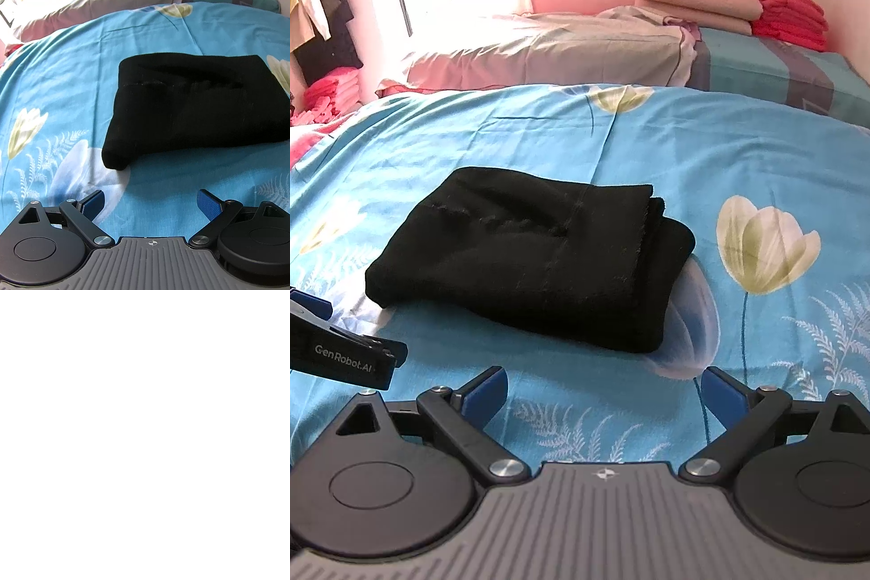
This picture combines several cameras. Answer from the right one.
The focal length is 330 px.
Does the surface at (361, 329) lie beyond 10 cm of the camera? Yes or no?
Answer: Yes
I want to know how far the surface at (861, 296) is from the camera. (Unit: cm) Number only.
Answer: 22.0
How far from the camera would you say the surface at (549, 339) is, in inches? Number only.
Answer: 9.4
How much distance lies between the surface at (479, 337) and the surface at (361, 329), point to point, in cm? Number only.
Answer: 13.5
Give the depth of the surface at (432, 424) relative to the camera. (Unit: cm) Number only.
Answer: 7.5
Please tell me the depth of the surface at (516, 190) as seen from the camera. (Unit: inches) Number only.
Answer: 11.1
